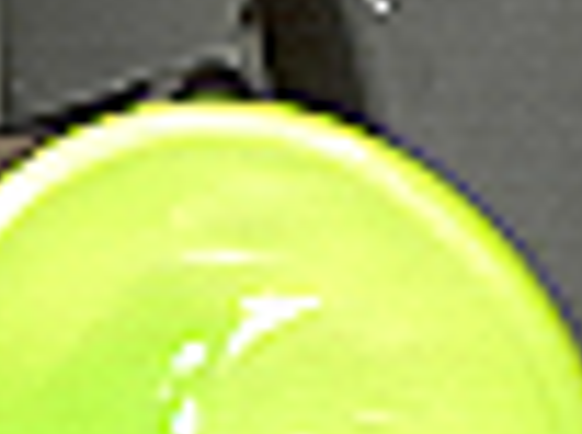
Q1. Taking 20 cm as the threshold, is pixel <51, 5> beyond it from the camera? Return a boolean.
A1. True

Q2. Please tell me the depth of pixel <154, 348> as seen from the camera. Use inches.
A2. 6.8 in.

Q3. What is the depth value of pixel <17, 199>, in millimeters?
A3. Somewhere near 150 mm.

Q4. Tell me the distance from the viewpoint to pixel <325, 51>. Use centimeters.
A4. Its depth is about 44.8 cm.

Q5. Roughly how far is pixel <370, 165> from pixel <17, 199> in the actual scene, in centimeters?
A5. Roughly 4.9 cm.

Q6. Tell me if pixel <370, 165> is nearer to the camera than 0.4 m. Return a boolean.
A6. True

